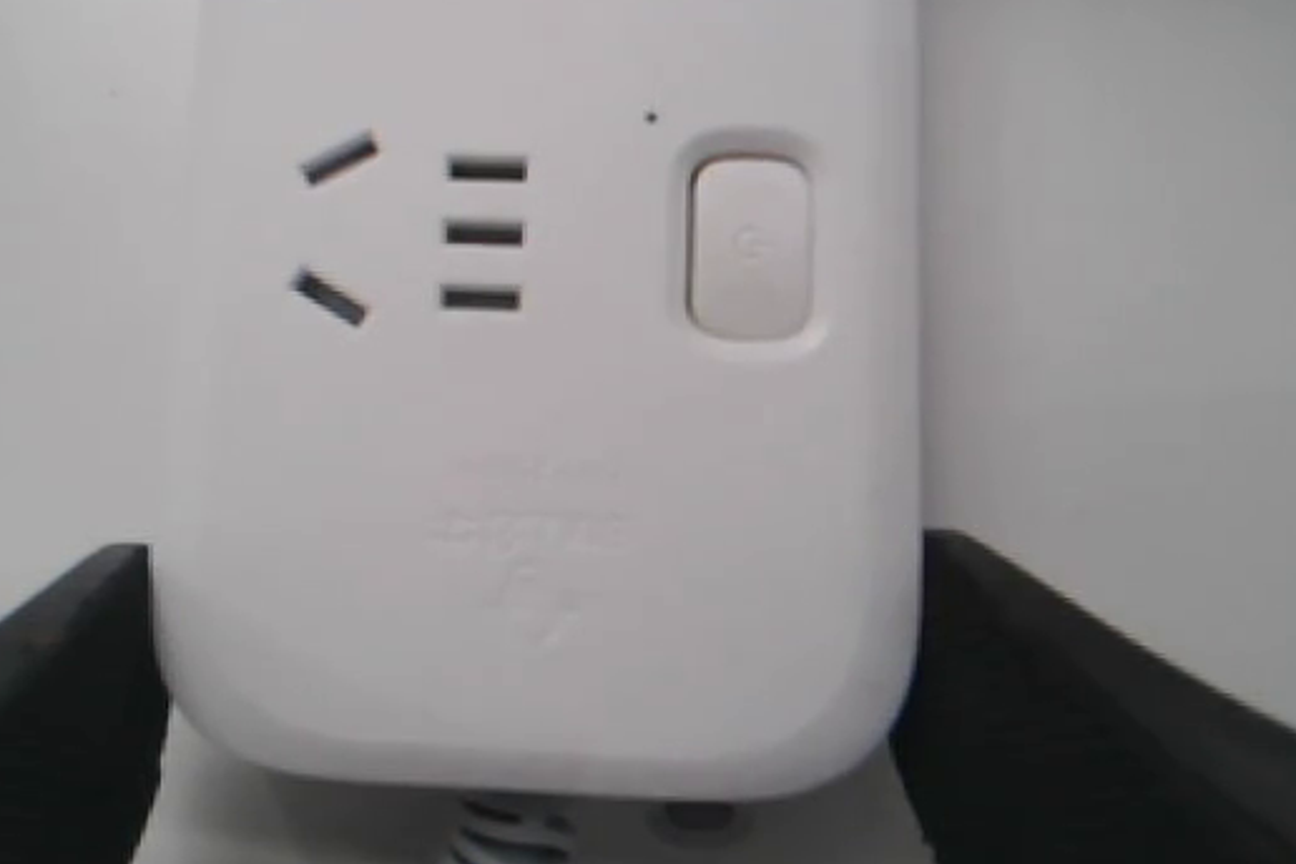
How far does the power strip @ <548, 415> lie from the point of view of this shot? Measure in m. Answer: 0.111
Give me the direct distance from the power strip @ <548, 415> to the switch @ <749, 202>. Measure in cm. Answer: 2.7
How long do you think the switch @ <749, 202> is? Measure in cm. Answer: 1.7
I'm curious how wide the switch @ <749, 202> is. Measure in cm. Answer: 1.1
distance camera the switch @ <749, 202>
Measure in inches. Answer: 4.5
